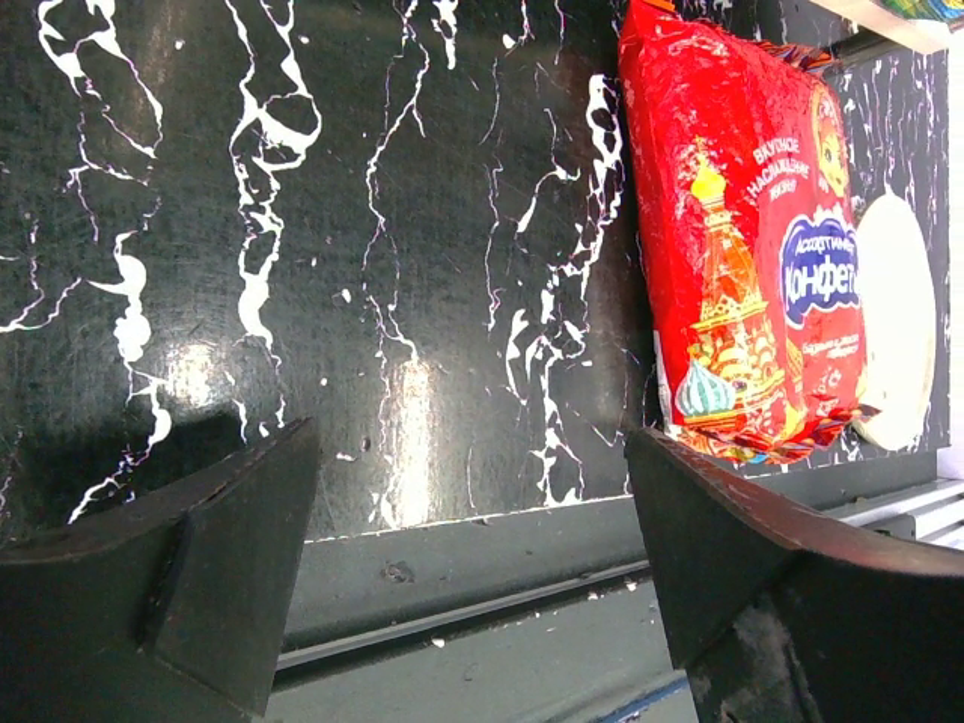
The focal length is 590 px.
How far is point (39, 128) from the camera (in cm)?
14.6
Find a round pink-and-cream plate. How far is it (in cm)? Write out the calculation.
Location: (895, 317)
Edge pixels: (893, 451), (899, 198)
Span in the image = √((899 − 893)² + (451 − 198)²) = 253 px
Actual span ≈ 20.9 cm
Distance from the camera = focal length × actual span ÷ span in the image = 590 × 20.9 ÷ 253 = 48.7 cm
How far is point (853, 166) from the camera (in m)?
0.467
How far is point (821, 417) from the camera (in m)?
0.359
